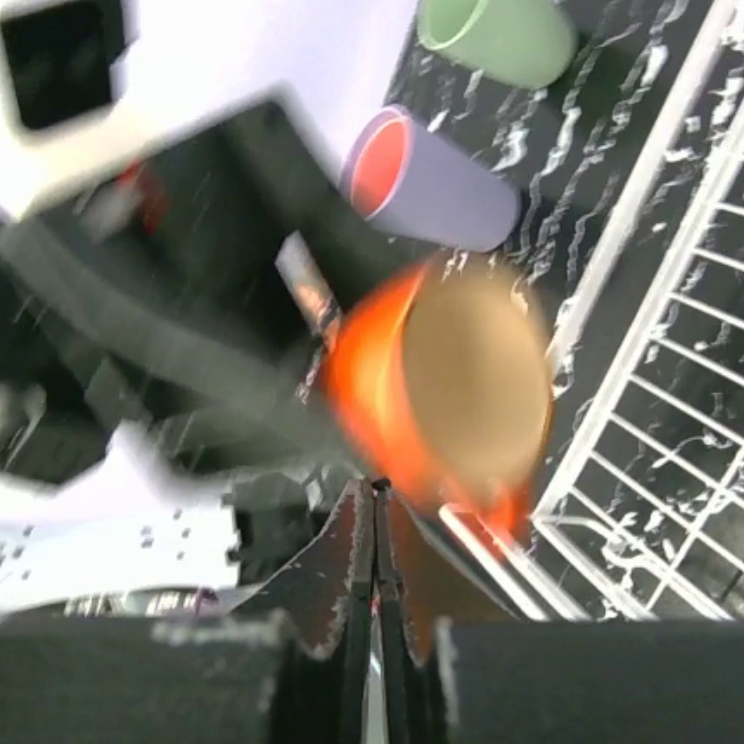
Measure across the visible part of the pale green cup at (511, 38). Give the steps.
Real size ≈ 12.7 cm
Edge pixels: (419, 38), (577, 38)
Size in pixels = 577 - 419 = 158 px
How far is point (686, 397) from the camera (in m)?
0.415
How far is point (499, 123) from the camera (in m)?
0.590
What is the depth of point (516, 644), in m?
0.037
